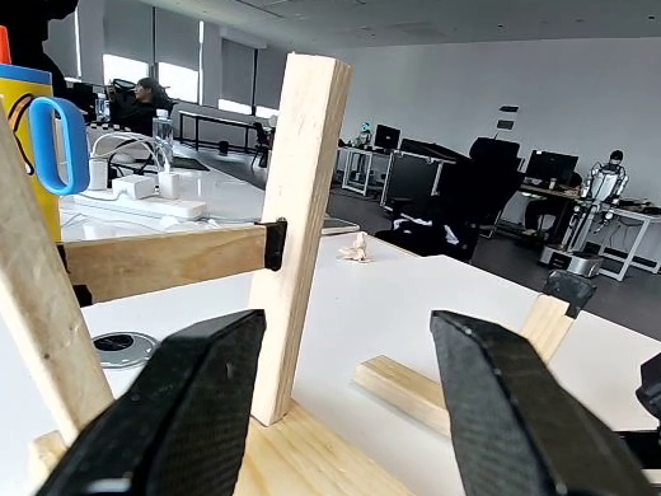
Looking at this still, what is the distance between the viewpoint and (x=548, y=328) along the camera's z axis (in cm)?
25.4

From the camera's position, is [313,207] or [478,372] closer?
[478,372]

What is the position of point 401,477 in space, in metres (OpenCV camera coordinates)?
(0.046, 0.148, 0.232)

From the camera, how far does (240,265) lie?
0.672ft

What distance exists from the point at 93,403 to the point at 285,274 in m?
0.113

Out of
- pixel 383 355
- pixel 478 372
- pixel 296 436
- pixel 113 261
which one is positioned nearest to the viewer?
pixel 478 372

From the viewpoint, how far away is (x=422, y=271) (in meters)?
0.667

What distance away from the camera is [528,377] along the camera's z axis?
0.201 ft

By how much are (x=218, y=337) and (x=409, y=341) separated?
0.367m

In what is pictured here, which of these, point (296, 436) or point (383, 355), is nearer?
point (296, 436)

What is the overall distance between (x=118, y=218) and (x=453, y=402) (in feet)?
2.404

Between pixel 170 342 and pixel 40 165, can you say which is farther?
pixel 40 165

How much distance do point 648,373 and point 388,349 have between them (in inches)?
8.96

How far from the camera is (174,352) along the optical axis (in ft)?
0.222

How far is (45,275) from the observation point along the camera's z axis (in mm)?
131

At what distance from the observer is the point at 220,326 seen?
78 millimetres

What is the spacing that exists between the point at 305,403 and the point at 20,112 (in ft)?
1.381

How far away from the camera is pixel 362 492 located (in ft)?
0.624

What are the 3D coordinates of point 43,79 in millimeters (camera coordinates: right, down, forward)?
(-306, -178, 446)

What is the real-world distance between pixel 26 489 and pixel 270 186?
0.209m

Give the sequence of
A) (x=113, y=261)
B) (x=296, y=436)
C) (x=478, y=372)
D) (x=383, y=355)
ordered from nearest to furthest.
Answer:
1. (x=478, y=372)
2. (x=113, y=261)
3. (x=296, y=436)
4. (x=383, y=355)

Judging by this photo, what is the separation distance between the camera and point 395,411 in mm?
294

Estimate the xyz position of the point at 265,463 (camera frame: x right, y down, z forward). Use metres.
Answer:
(-0.036, 0.118, 0.200)
